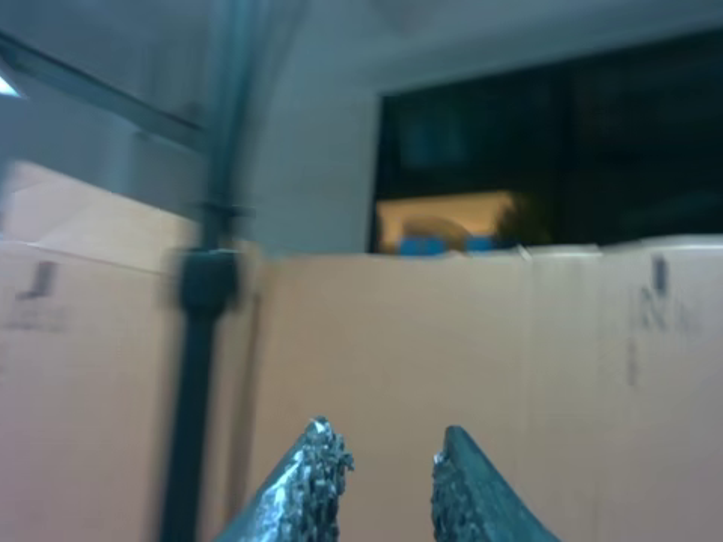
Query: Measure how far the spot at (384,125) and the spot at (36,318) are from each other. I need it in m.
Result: It's about 2.698 m.
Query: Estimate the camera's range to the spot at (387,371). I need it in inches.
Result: I'd say 43.8 in.
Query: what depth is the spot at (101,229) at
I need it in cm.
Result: The depth is 106.0 cm.
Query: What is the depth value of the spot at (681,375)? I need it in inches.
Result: 30.3 in or so.
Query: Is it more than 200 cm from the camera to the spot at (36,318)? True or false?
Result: false
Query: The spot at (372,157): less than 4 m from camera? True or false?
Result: true
